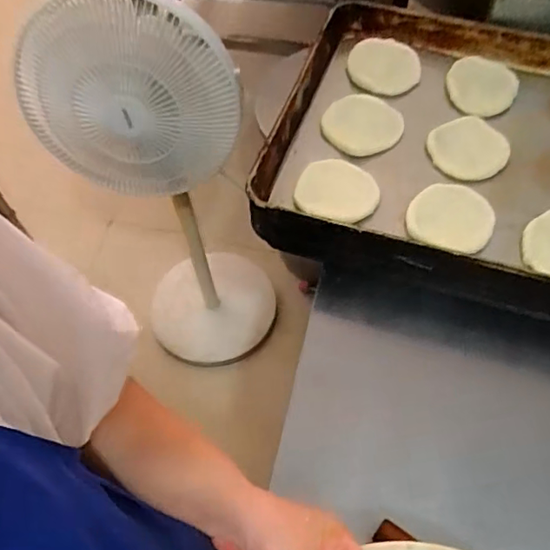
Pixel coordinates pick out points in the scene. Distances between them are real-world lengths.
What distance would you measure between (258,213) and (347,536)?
380mm

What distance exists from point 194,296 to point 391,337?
92.7 cm

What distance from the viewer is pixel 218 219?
1.563 m

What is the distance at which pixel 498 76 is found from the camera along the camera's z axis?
32.46 inches

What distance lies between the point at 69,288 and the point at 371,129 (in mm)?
548

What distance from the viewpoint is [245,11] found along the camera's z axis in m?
1.717

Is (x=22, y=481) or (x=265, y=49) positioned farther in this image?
(x=265, y=49)

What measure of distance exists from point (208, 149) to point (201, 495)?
0.683 meters

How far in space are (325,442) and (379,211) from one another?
12.16 inches

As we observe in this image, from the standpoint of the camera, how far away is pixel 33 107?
0.937 m

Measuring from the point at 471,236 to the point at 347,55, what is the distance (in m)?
0.368

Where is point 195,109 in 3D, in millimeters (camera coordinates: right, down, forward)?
(-123, -254, 907)

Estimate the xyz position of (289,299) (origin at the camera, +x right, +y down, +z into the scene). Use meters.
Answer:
(0.046, 0.079, 1.707)

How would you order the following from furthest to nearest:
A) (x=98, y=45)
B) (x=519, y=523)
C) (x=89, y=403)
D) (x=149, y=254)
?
1. (x=149, y=254)
2. (x=98, y=45)
3. (x=519, y=523)
4. (x=89, y=403)

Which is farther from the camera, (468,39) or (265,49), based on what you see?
(265,49)

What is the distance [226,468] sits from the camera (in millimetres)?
406

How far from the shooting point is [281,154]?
74.9 cm

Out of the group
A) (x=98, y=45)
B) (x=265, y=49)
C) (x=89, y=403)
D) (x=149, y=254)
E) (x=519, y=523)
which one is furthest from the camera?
(x=265, y=49)

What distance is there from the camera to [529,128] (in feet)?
2.579

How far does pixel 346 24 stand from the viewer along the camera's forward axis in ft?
2.886

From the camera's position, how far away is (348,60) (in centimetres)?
85.2

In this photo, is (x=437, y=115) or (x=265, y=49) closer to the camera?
(x=437, y=115)

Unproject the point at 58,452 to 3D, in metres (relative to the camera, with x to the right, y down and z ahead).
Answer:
(-0.107, 0.088, 0.269)
